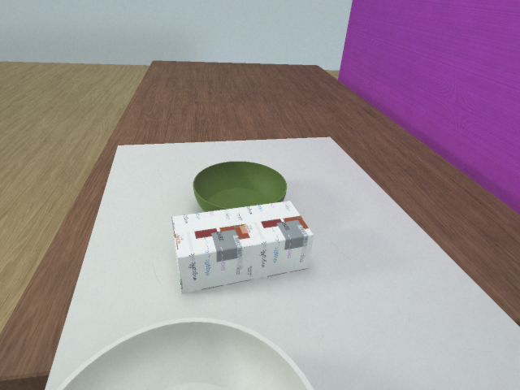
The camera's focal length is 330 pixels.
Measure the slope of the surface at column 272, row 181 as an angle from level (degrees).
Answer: Approximately 72°.
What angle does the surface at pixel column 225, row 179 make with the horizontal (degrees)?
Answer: Approximately 62°.
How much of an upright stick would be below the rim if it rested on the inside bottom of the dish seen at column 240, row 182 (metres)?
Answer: Approximately 0.037 metres.
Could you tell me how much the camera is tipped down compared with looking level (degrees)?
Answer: Approximately 33°.
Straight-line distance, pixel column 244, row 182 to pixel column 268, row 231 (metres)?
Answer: Approximately 0.166 metres.
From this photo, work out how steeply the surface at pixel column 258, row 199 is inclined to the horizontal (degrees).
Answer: Approximately 0°.
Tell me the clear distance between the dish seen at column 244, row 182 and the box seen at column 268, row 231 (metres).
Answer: Approximately 0.005 metres.
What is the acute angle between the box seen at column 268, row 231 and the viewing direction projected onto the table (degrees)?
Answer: Approximately 70°.
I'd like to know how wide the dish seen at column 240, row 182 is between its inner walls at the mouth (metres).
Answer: Approximately 0.120 metres.
